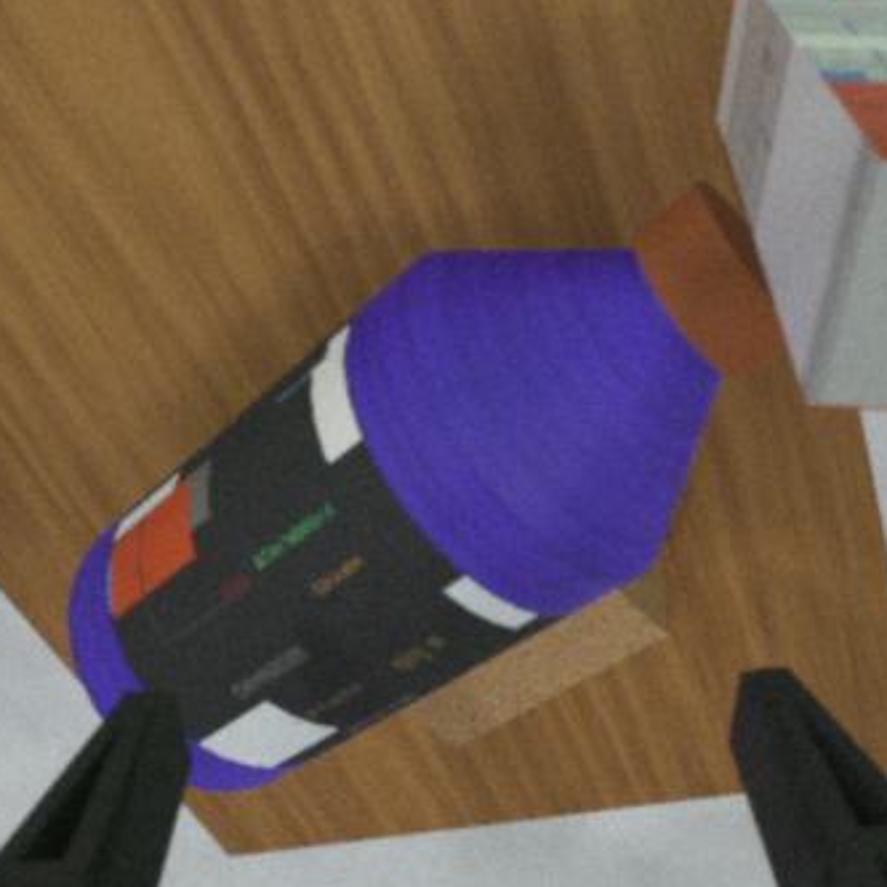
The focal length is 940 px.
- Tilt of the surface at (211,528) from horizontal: 52 degrees
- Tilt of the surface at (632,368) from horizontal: 38 degrees
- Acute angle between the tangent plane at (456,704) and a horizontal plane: 0 degrees
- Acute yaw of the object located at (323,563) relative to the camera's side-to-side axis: 44 degrees
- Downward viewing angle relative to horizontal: 54 degrees
